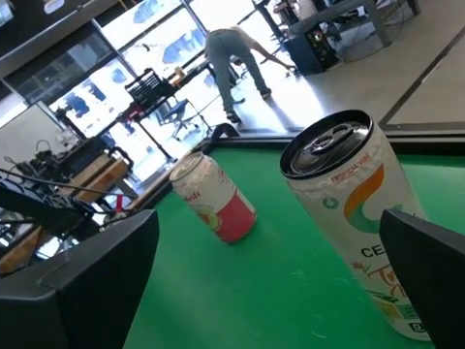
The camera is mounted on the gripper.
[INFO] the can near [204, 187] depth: 394 mm
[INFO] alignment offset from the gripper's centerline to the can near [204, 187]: left: 65 mm, down: 97 mm
